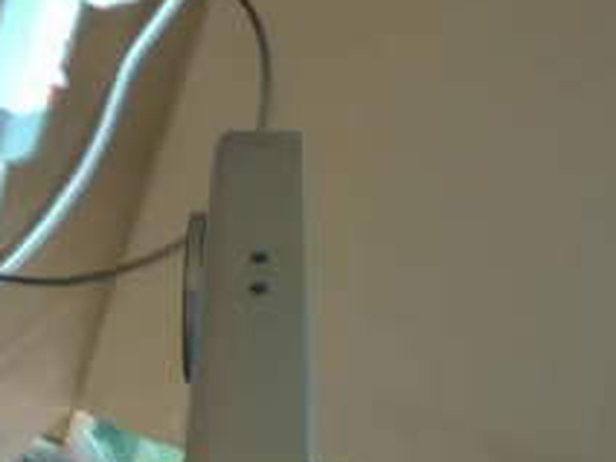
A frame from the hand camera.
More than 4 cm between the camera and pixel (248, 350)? Yes
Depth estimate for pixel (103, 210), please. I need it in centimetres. I'd say 81.3 cm.
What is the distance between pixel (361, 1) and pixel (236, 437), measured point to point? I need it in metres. Looks like 0.810 m.
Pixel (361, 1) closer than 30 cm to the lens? No
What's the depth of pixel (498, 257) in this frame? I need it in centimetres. Roughly 89.0 cm.
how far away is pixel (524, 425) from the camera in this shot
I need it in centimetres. It's about 92.8 cm away.
